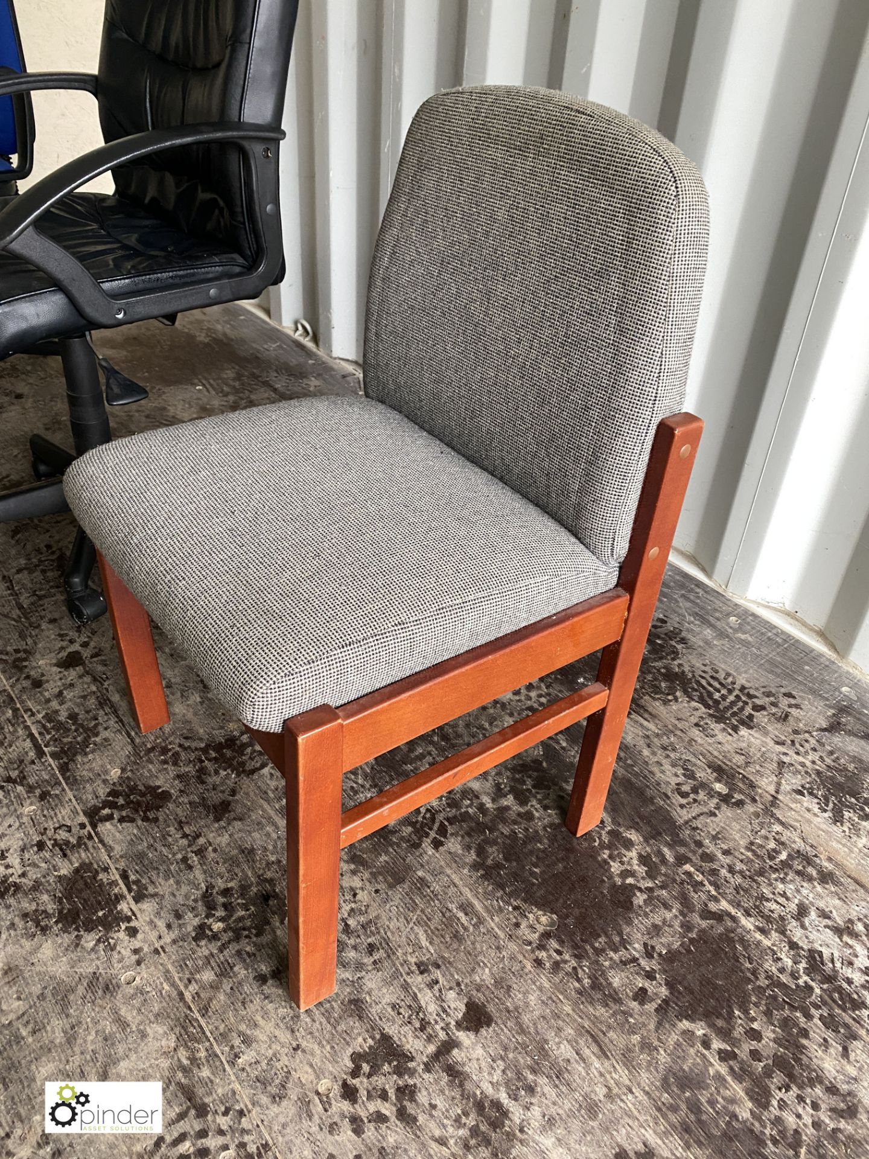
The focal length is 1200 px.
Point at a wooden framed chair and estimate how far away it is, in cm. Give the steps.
Location: (434, 483)
Edge pixels: (294, 998), (635, 122)
Span in the image = √((635 - 294)² + (998 - 122)²) = 940 px
Real span ≈ 106.5 cm
Depth = focal length · real span / span in the image = 1200 · 106.5 / 940 = 136.0 cm
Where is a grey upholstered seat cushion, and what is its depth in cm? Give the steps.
Location: (320, 550)
Edge pixels: (79, 518), (612, 583)
Span in the image = √((612 - 79)² + (583 - 518)²) = 537 px
Real span ≈ 59.3 cm
Depth = focal length · real span / span in the image = 1200 · 59.3 / 537 = 132.5 cm
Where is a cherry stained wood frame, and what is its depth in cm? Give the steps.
Location: (443, 701)
Edge pixels: (289, 808), (697, 442)
Span in the image = √((697 - 289)² + (808 - 442)²) = 548 px
Real span ≈ 61.3 cm
Depth = focal length · real span / span in the image = 1200 · 61.3 / 548 = 134.2 cm
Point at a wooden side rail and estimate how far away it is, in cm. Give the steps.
Location: (477, 678)
Edge pixels: (344, 740), (627, 606)
Span in the image = √((627 - 344)² + (740 - 606)²) = 313 px
Real span ≈ 34.1 cm
Depth = focal length · real span / span in the image = 1200 · 34.1 / 313 = 130.7 cm
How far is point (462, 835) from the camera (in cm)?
162.4
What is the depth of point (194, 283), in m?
1.82
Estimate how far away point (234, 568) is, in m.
1.27
